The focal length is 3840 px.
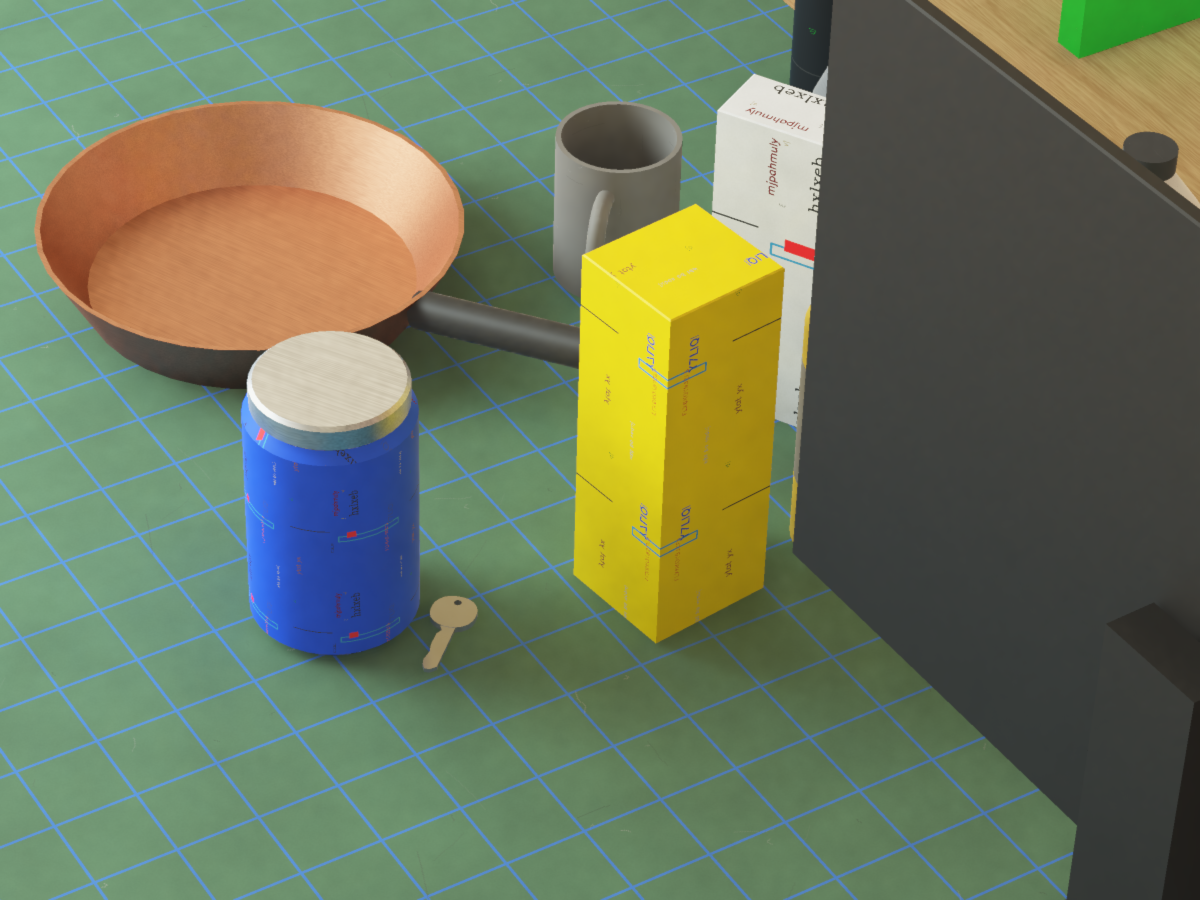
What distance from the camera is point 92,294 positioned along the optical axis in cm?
215.9

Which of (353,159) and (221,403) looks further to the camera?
(353,159)

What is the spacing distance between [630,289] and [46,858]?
38.8 cm

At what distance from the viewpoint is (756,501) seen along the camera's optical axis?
6.362 ft

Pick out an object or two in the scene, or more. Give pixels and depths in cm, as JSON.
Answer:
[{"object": "jar", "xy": [332, 492], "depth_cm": 186.0}, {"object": "box", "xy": [676, 420], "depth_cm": 186.1}]

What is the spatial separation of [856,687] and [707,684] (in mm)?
75

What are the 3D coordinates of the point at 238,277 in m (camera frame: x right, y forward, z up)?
(-0.205, 2.175, 0.098)

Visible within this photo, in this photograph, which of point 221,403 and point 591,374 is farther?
point 221,403

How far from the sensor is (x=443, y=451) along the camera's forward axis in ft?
6.773

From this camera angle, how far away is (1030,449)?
1.599 m

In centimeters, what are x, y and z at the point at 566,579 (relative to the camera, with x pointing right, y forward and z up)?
(-1.7, 198.5, -6.7)

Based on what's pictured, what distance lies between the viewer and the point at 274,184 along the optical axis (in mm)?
2246

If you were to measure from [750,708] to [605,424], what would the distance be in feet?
0.522

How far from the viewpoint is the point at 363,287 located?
2.171 meters

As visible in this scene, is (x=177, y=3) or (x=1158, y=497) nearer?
(x=1158, y=497)

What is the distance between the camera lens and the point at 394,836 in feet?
6.023

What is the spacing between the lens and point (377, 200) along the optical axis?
222.5 cm

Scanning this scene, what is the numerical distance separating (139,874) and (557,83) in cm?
70.8
